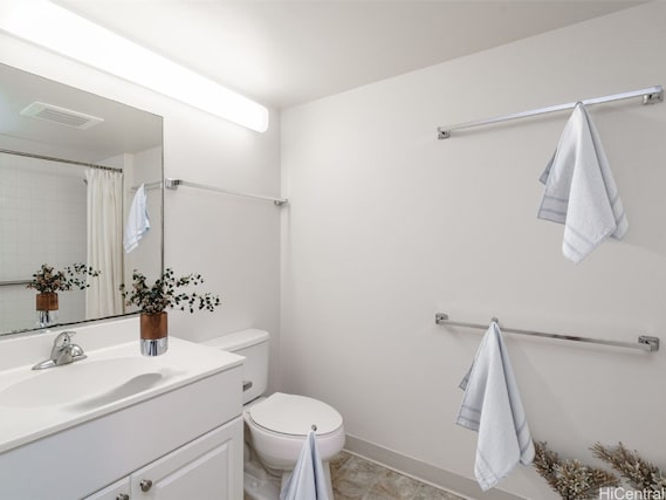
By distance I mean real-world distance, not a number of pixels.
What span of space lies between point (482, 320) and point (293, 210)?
1293 millimetres

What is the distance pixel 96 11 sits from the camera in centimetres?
126

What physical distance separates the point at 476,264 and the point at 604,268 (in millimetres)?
477

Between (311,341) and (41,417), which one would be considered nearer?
(41,417)

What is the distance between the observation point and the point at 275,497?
1597 millimetres

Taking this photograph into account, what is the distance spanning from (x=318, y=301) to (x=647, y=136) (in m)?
1.71

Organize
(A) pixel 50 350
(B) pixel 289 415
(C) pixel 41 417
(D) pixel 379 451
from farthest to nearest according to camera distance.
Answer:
(D) pixel 379 451 → (B) pixel 289 415 → (A) pixel 50 350 → (C) pixel 41 417

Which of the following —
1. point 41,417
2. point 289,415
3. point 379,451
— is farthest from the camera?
point 379,451

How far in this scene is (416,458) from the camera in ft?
6.01

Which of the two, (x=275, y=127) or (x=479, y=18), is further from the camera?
(x=275, y=127)

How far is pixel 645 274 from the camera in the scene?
1.36 meters

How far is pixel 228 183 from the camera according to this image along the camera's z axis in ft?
6.33

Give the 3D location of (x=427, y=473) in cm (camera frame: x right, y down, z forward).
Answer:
(49, 117, 179)

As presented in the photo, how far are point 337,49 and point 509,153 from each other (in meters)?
0.94

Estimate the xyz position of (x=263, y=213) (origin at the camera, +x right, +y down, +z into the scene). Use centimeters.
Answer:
(-45, -23, 217)

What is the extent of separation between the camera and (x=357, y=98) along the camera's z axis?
6.50 feet

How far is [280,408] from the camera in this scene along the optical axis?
5.59 feet

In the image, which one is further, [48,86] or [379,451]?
[379,451]

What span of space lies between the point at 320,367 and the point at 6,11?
6.92ft

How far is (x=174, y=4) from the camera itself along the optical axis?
126cm

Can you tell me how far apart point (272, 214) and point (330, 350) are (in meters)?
0.95

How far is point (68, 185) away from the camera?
1.29m

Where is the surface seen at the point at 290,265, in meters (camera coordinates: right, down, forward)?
(-0.29, 0.10, 2.26)
